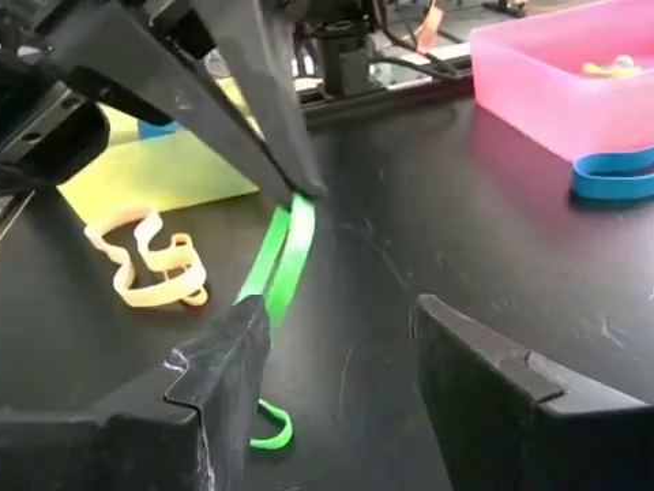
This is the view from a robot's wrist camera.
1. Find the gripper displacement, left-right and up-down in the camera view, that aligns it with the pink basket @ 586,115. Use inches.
right: 7.2; up: 1.2
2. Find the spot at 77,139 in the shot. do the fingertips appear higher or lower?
lower
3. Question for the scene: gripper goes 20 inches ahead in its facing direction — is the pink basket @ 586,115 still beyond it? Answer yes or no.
no
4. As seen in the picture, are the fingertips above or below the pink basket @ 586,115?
below
